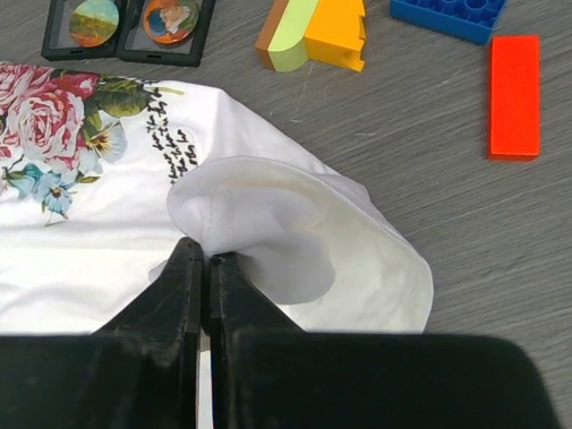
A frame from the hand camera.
**Please give distance of the spot at pixel (265, 309) from the spot at pixel (266, 117).
A) 6 inches
B) 11 inches**
B)

**Does the spot at pixel (522, 138) lie beyond 20 inches of the camera?
A) No
B) Yes**
A)

**distance camera the spot at pixel (265, 309)
A) 7 inches
B) 4 inches
C) 3 inches
D) 5 inches**
B)

**What's the distance to the spot at pixel (377, 116) from the camera position?
A) 13 inches
B) 7 inches
C) 4 inches**
A)

**Let me know the depth of the spot at pixel (549, 45).
A) 13 inches
B) 55 inches
C) 26 inches
D) 114 inches**
A)

**Depth of the spot at pixel (377, 289) from the viewer?
A) 18 inches
B) 12 inches**
B)

**Has the spot at pixel (395, 134) got more than 6 inches of space between it and the camera?
A) Yes
B) No**
A)

